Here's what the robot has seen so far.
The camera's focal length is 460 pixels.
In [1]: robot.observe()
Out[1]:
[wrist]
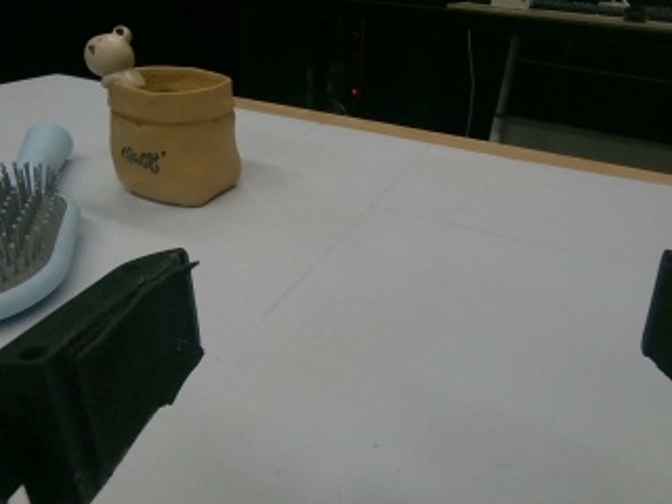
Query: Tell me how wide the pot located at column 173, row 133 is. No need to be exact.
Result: 8 cm
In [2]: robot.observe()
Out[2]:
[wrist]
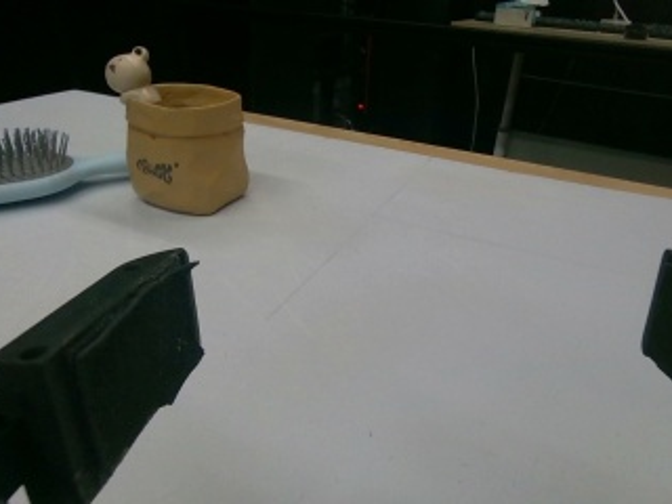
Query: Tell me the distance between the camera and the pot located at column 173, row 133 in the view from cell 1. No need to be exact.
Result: 28 cm
